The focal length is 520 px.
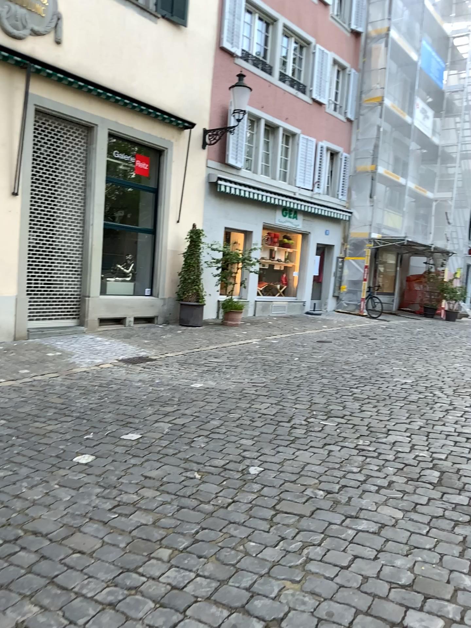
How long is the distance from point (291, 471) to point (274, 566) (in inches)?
45.6

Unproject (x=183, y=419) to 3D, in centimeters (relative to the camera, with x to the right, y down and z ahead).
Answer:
(-47, 97, 472)

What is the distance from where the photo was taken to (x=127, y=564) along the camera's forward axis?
2396 mm

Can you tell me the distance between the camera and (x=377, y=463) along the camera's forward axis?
3.63 metres

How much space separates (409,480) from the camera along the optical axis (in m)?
3.33

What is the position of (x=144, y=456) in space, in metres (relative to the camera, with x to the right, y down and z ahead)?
(-0.66, 1.04, 3.79)

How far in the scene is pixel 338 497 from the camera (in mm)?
3070

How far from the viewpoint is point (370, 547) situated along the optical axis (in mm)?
2533

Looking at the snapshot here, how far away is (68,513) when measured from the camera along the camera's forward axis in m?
2.92

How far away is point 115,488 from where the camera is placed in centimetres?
323

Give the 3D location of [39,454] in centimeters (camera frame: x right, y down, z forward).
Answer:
(-145, 104, 385)

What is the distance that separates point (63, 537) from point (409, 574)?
5.50ft

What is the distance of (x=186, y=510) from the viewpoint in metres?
2.93

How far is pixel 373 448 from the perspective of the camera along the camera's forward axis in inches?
155
